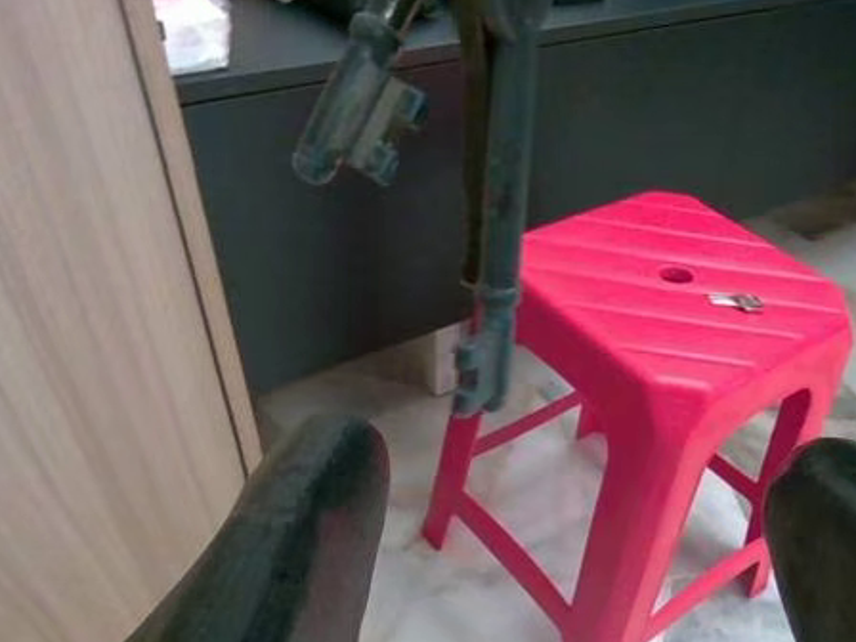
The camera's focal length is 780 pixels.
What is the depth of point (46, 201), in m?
0.445
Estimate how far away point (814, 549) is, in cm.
9.1
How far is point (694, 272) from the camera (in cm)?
71.9
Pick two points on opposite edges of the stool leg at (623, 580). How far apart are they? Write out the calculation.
Physical size ≈ 7.6 cm
Opposite edges: (581, 569), (658, 589)
Size in pixels = √((658 − 581)² + (589 − 569)²) = 80 px
